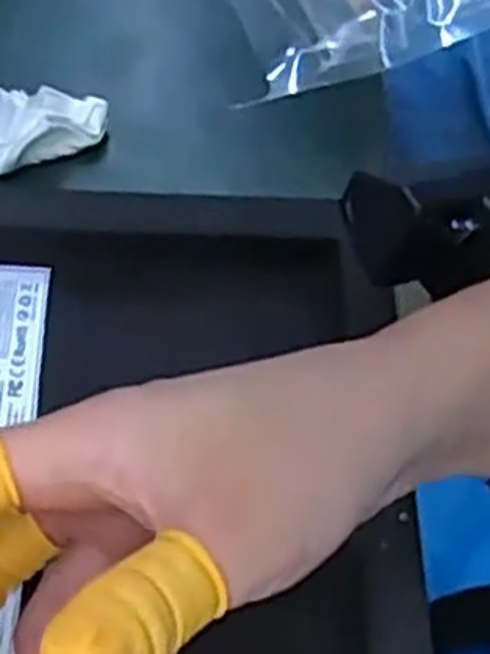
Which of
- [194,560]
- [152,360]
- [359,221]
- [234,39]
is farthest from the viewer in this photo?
[234,39]

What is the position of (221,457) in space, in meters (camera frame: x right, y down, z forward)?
(-0.006, 0.029, 0.237)

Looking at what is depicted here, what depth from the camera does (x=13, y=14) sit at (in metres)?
0.473

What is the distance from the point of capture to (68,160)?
44.3cm

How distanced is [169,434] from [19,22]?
0.301m

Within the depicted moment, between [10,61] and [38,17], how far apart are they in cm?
2.8

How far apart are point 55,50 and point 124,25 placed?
0.121 feet

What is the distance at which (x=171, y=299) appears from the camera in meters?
0.420

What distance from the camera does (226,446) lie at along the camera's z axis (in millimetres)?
240

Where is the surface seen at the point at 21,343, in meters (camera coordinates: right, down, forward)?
(-0.084, 0.006, 0.382)

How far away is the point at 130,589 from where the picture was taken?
0.213 meters

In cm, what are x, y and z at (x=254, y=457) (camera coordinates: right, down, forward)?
(0.2, 2.9, 23.9)

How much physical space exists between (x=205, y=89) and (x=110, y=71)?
46 millimetres

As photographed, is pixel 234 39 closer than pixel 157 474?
No

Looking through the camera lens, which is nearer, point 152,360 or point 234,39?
point 152,360

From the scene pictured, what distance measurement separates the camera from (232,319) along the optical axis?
1.408 feet

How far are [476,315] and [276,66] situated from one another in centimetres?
23.6

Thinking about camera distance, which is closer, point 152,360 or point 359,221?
point 359,221

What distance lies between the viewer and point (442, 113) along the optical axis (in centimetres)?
82.1

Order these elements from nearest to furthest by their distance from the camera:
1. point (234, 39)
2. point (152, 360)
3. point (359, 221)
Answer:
point (359, 221), point (152, 360), point (234, 39)

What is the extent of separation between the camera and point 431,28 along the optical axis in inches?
19.22

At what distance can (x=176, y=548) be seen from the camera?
0.221 m
